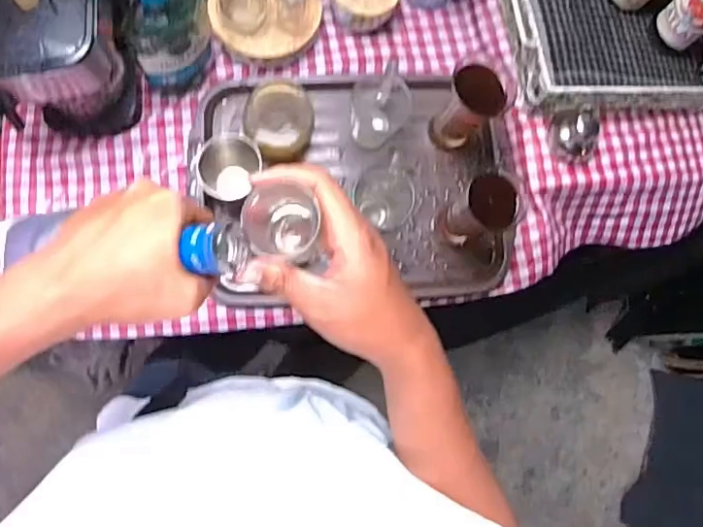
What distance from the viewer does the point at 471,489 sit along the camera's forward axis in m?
0.415

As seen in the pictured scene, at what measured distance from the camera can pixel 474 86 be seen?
64.6 centimetres

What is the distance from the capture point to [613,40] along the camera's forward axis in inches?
32.32

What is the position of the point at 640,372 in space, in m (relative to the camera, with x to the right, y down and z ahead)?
(0.828, 0.331, 1.552)

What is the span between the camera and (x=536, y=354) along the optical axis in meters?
1.533

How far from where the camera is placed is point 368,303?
36.3cm

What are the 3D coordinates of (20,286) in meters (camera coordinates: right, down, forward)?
(-0.183, 0.018, 0.299)

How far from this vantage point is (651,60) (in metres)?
0.833

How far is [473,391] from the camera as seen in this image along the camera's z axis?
1484 mm

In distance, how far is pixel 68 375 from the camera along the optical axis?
1.344m

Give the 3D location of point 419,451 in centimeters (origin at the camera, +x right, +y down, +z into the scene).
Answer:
(5.1, 13.3, 40.9)

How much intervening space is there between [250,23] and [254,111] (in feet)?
0.448

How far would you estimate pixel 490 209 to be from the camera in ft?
2.124
